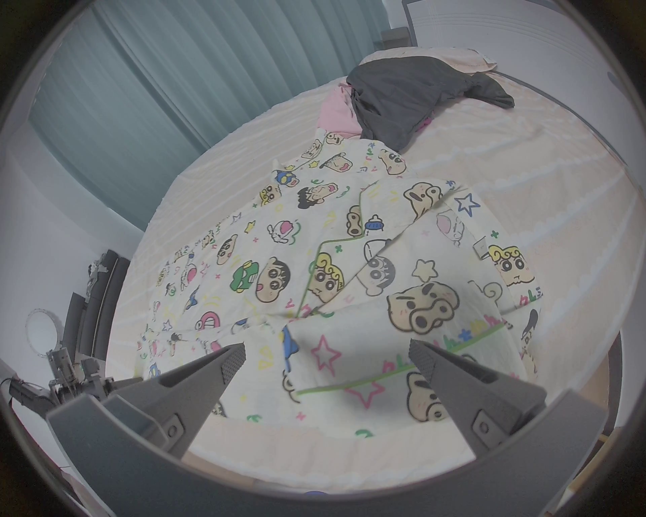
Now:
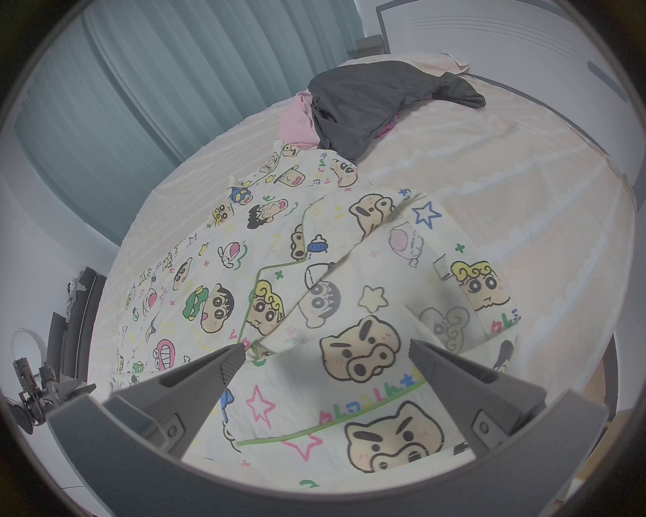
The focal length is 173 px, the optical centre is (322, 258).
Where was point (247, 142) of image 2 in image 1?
[281, 129]
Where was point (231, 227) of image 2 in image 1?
[280, 206]
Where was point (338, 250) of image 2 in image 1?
[394, 229]
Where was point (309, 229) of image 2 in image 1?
[366, 209]
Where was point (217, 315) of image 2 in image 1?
[272, 286]
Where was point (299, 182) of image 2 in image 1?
[347, 168]
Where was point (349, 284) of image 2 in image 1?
[402, 259]
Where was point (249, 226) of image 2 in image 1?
[300, 206]
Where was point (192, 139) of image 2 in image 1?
[218, 127]
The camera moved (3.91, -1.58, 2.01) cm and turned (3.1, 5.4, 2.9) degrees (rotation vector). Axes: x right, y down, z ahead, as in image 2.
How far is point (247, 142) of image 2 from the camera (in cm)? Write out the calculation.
In image 1: (281, 129)
Lens distortion: too large to triangulate
Depth by eye ≈ 47.0 cm
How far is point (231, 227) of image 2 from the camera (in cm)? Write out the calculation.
In image 1: (280, 206)
Lens distortion: too large to triangulate
Depth by eye ≈ 22.7 cm
